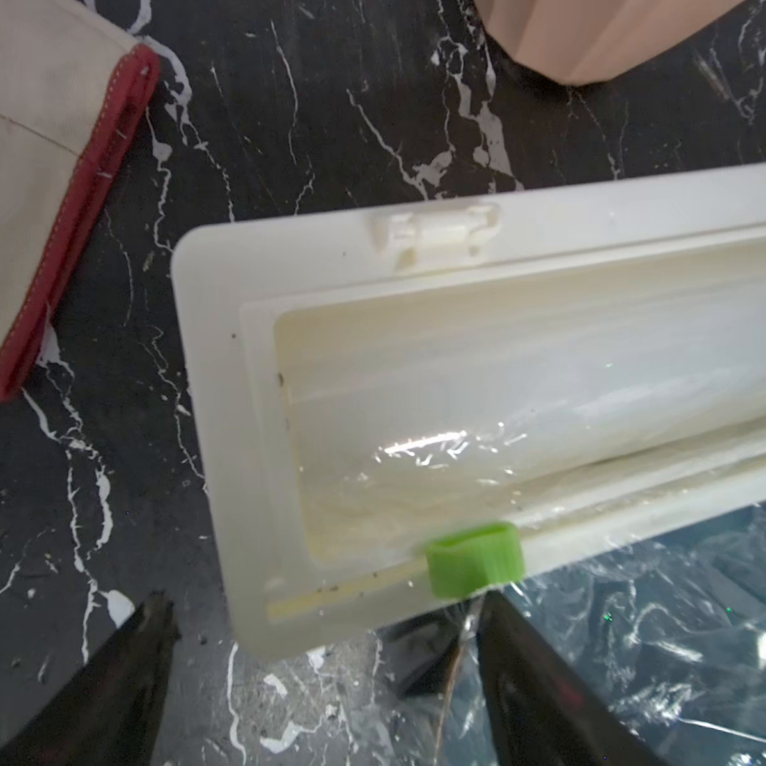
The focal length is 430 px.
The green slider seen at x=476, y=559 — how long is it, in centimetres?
2.3 centimetres
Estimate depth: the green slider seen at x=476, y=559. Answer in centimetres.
9.9 centimetres
